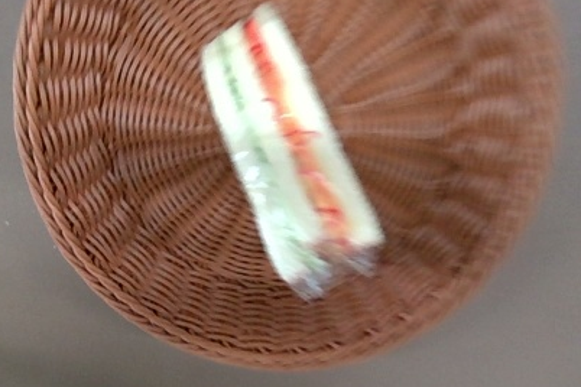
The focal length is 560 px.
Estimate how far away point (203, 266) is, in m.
0.382
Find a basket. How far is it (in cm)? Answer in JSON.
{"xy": [116, 250], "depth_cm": 36.0}
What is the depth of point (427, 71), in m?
0.333
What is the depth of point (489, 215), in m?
0.326
